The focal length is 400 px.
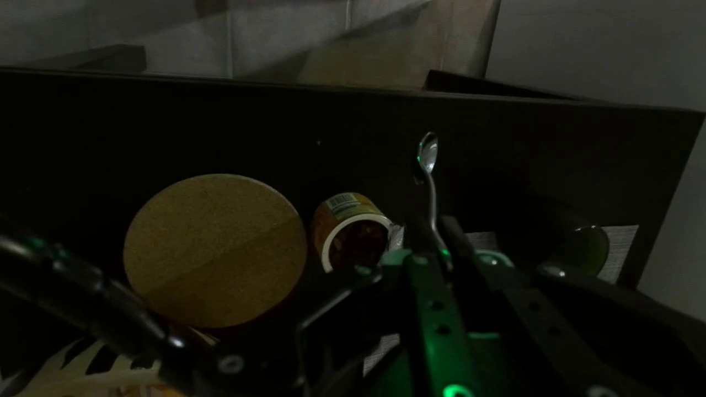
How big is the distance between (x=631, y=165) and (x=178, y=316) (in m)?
0.62

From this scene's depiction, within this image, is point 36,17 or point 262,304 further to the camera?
point 36,17

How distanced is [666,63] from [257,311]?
0.83m

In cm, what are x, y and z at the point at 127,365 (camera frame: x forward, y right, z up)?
(29.4, -16.6, -12.0)

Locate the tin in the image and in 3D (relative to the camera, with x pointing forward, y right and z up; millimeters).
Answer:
(342, 206), at (421, -14, -7)

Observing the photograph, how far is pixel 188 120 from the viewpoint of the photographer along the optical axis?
0.37m

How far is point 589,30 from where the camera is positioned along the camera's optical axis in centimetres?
90.1

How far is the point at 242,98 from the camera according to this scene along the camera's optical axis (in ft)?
1.24

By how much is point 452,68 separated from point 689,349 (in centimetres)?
125.1

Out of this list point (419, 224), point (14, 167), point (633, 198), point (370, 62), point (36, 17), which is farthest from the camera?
point (370, 62)

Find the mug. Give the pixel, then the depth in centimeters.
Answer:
[587, 251], 45.4 centimeters

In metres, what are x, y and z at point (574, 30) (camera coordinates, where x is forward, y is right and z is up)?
(0.938, 0.505, 0.392)

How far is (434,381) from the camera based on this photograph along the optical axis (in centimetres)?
7.2

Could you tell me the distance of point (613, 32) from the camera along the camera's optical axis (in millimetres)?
844

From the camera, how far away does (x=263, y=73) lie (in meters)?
1.08

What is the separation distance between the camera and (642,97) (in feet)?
2.60

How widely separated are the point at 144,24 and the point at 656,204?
1.10 meters

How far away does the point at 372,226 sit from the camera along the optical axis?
1.422 feet
